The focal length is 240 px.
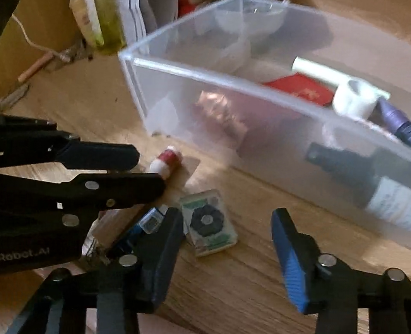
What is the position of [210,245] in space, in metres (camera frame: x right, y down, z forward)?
(0.002, 0.043, 0.127)

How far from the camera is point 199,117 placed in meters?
0.15

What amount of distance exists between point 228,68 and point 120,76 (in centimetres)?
13.6

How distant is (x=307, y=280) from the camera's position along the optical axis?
0.07m

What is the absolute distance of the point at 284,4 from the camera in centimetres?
18.6

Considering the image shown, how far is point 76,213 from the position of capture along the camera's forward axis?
3.43 inches

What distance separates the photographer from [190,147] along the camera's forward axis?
0.19 metres

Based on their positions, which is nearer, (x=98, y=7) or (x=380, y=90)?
(x=380, y=90)

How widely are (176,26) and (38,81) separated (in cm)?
30.5

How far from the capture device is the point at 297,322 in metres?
0.10

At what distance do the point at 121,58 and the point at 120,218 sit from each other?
0.10 metres

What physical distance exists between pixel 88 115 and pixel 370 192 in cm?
25.7

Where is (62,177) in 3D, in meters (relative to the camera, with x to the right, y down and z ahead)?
(-0.125, 0.010, 0.183)

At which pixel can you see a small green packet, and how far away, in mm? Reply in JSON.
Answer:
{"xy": [208, 222], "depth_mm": 132}

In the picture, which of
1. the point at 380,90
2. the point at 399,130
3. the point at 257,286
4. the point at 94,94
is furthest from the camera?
the point at 94,94

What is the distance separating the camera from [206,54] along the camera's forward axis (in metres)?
0.20

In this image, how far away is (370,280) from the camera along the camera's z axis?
0.06m

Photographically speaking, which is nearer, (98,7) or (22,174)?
(22,174)
